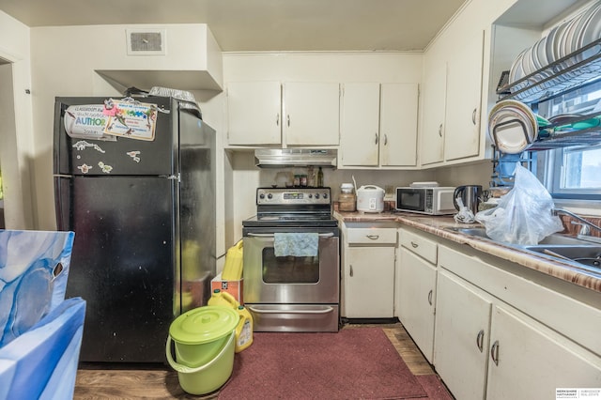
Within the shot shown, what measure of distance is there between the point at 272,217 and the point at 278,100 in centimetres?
105

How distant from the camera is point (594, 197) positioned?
4.06ft

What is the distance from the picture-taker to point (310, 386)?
53.9 inches

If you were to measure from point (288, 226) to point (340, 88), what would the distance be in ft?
4.41

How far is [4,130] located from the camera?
1.78 metres

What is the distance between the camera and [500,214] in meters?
1.14

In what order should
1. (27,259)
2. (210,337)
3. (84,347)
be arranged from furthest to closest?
(84,347), (210,337), (27,259)

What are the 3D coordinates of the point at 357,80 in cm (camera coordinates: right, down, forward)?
(52, -110, 221)

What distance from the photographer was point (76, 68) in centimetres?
187

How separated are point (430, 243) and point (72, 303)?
5.25ft

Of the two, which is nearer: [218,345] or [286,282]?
[218,345]

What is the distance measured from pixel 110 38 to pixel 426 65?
261 centimetres

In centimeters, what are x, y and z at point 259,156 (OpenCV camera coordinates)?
(-35, -38, 209)

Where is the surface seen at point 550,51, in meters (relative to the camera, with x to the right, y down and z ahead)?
(1.18, -0.70, 1.13)

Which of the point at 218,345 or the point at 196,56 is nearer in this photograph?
the point at 218,345

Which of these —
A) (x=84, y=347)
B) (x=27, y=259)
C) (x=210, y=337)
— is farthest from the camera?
(x=84, y=347)

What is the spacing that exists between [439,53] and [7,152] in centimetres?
341

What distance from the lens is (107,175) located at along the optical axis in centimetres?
144

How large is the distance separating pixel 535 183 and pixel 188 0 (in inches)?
89.6

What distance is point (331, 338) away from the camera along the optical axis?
5.88ft

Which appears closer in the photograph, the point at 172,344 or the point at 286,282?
the point at 172,344

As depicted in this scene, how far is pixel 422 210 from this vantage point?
1931 millimetres

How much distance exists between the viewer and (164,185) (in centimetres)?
145
